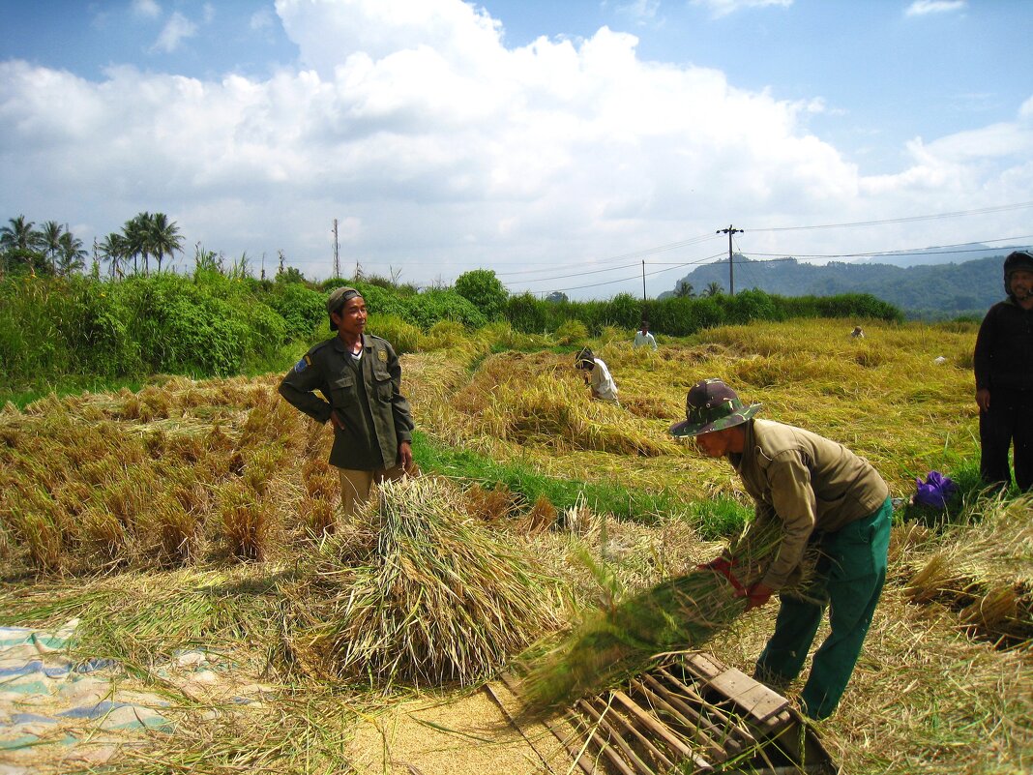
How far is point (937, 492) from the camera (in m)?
4.543
